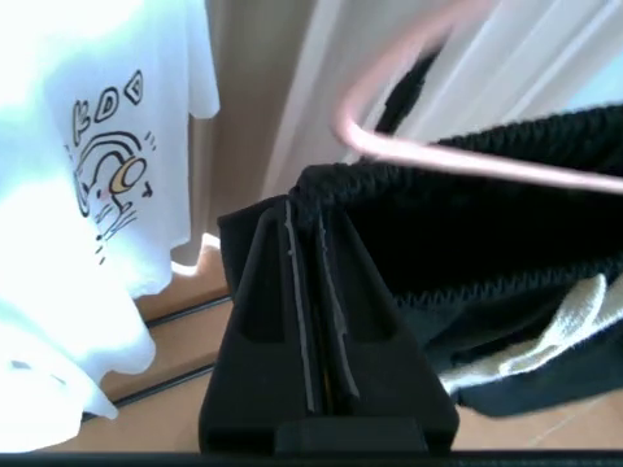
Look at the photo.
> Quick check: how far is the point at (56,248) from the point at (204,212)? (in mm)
roughly 776 mm
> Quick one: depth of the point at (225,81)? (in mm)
It's roughly 749 mm from the lens.
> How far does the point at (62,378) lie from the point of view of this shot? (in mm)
Its depth is about 350 mm.
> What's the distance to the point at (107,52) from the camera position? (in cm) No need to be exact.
Estimated at 33 cm.
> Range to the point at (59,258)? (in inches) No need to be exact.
About 13 in.
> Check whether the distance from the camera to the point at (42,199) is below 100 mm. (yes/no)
No.
